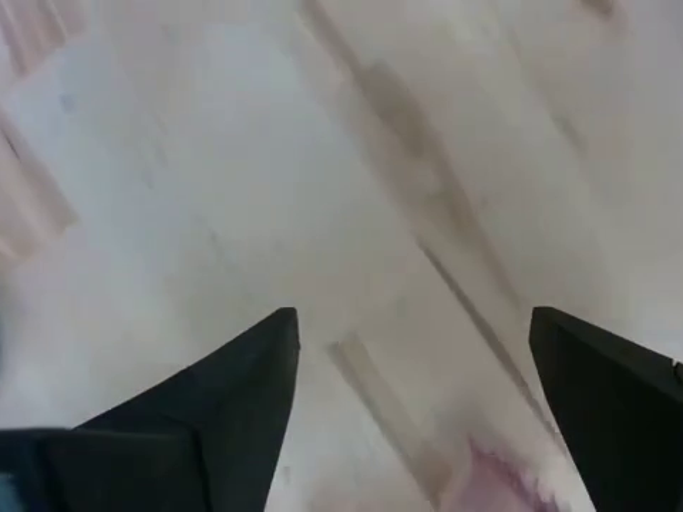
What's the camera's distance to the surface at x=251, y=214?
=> Its depth is about 147 mm.
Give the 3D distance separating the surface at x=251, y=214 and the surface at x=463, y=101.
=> That's roughly 73 mm.
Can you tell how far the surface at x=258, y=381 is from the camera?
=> 78 mm or so.
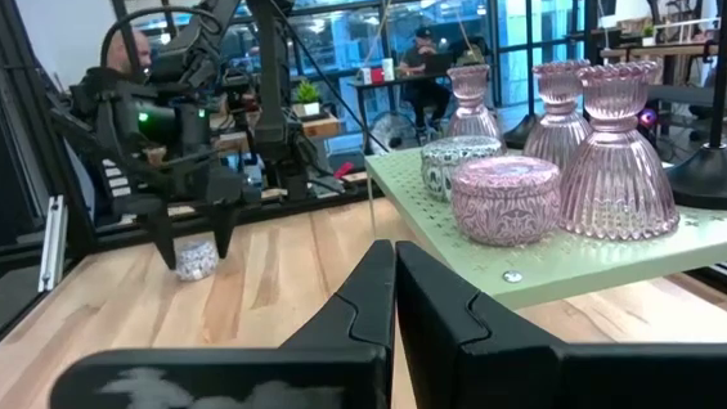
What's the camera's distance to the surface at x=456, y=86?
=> Its depth is about 399 mm.
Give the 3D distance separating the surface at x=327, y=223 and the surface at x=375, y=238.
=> That's roughly 110 mm.
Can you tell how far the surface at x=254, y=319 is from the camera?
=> 451 mm or so.
